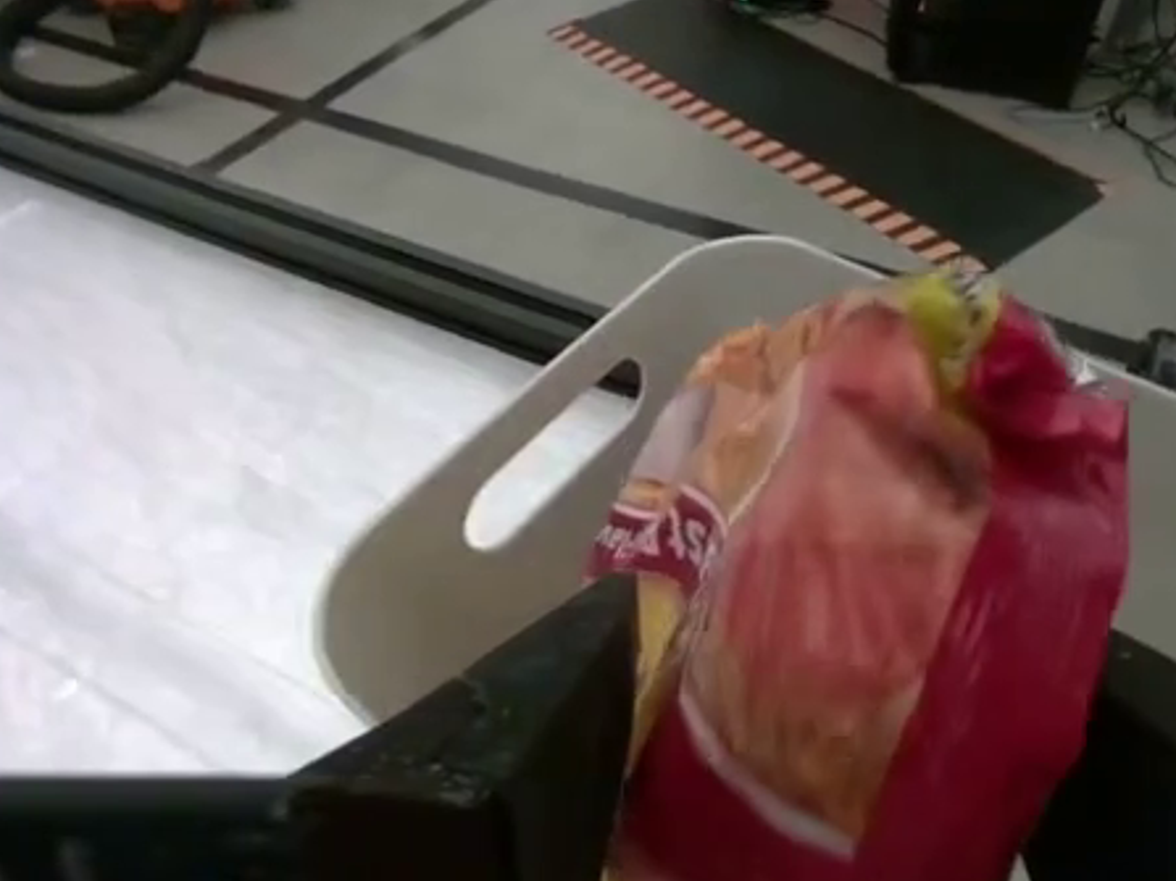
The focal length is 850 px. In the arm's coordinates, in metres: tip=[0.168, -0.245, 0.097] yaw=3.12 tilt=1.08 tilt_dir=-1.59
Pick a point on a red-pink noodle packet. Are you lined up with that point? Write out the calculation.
Red-pink noodle packet: at (853, 585)
Where the gripper would land, going straight down: (794, 600)
Gap right in the picture ~ 0.002 m
Gap up in the picture ~ -0.017 m
Picture right, in the arm's axes = (cos(yaw), sin(yaw)) = (cos(3.12), sin(3.12)) = (-1.000, 0.022)
Picture up, in the arm's axes = (-sin(yaw), cos(yaw)) = (-0.022, -1.000)
Move = gap right * picture right + gap up * picture up = 0.002 * (-1.000, 0.022) + (-0.017) * (-0.022, -1.000) = (-0.002, 0.017) m
New position = tip + move = (0.168, -0.245) + (-0.002, 0.017) = (0.166, -0.228) m
Distance to move = sqrt((-0.002)**2 + 0.017**2) = 0.017 m
Lined up (within 0.02 m)? 0.017 < 0.02, so yes
